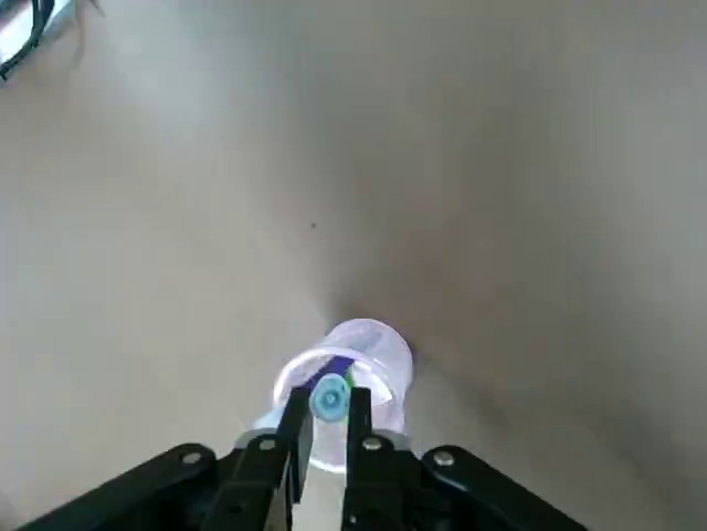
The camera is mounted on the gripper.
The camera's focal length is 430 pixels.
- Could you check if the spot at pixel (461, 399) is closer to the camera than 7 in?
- no
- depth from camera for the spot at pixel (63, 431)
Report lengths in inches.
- approximately 19 in
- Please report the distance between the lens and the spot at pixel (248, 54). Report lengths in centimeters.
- approximately 37 cm
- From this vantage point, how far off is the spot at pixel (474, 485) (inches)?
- approximately 4 in
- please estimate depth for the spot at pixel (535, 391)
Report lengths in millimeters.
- approximately 355 mm
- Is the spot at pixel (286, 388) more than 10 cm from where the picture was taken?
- yes
